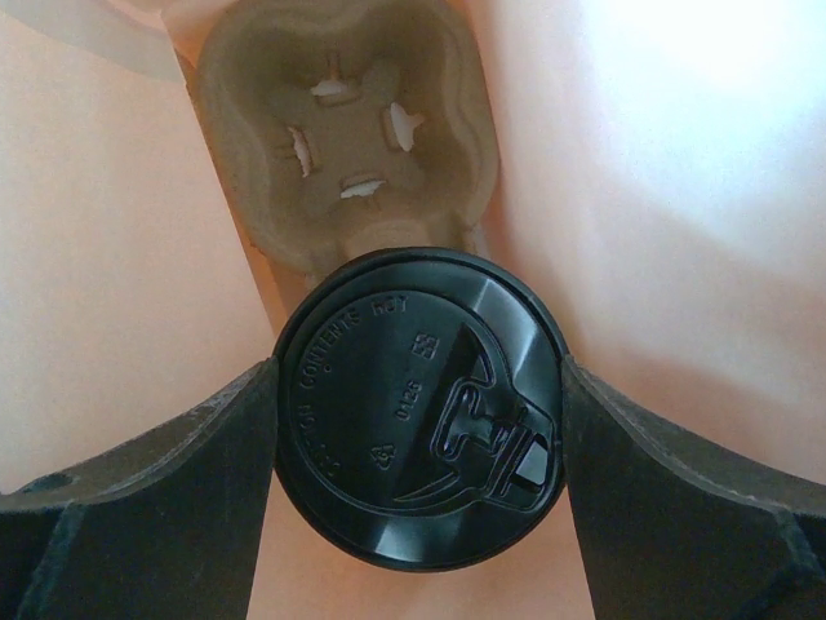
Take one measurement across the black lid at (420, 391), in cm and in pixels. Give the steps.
Real size: about 8.5 cm
Opposite edges: (419, 250), (423, 569)
Size in the image = sqrt((423 - 419)^2 + (569 - 250)^2) = 319 px
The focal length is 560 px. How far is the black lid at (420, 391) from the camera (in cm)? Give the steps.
Depth = focal length * real size / size in the image = 560 * 8.5 / 319 = 14.9 cm
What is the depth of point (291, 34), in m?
0.168
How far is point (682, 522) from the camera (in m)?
0.077
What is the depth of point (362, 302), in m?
0.140
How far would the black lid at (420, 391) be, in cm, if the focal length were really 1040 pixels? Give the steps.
Depth = focal length * real size / size in the image = 1040 * 8.5 / 319 = 27.7 cm
